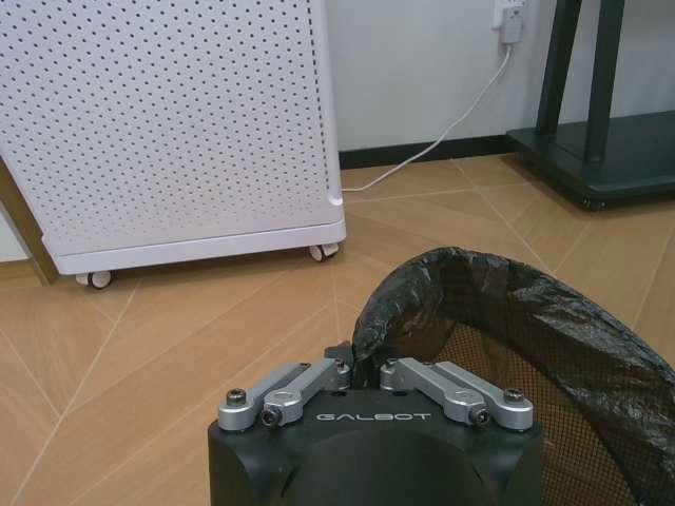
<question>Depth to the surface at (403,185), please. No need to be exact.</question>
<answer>Around 115 cm.</answer>
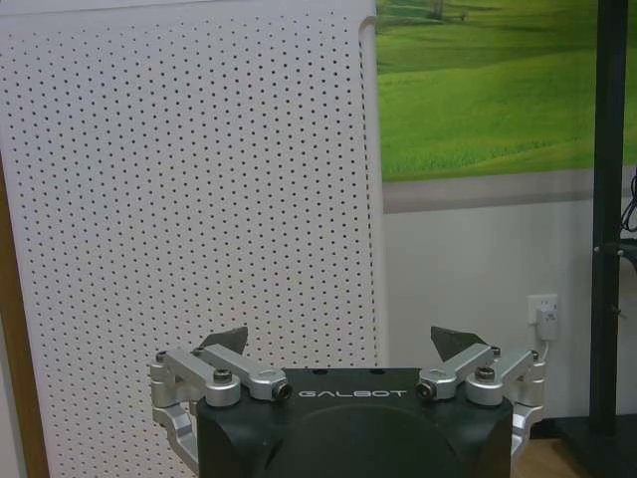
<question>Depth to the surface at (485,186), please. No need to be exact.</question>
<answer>Around 106 cm.</answer>
